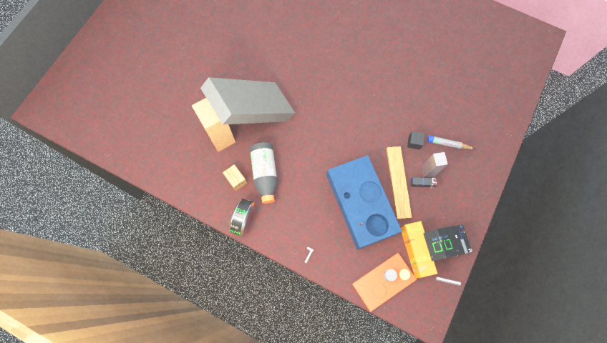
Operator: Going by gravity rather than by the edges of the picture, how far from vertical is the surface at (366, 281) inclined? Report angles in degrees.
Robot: 90
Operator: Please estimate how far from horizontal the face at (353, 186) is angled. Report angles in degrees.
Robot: 0
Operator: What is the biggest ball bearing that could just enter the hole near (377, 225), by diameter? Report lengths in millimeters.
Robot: 53
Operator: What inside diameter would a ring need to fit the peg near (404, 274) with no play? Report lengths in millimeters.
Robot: 24
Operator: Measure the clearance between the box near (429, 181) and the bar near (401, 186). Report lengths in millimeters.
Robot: 12
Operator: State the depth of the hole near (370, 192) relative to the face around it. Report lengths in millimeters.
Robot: 5
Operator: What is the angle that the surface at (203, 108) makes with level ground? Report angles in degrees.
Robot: 0
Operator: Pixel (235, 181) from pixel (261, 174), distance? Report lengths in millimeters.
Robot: 68
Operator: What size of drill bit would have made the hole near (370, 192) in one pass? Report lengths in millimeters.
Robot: 52
